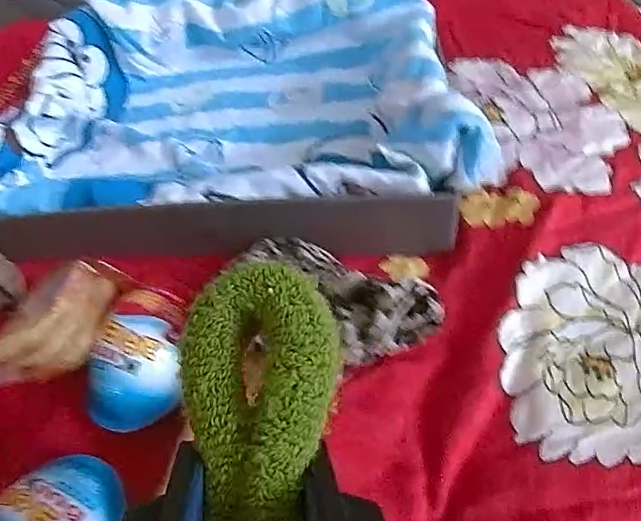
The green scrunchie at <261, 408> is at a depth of 109 mm.
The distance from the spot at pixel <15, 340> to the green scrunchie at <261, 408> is 153 mm.
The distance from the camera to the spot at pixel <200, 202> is 247 mm.
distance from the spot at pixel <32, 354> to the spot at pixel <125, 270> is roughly 73 mm
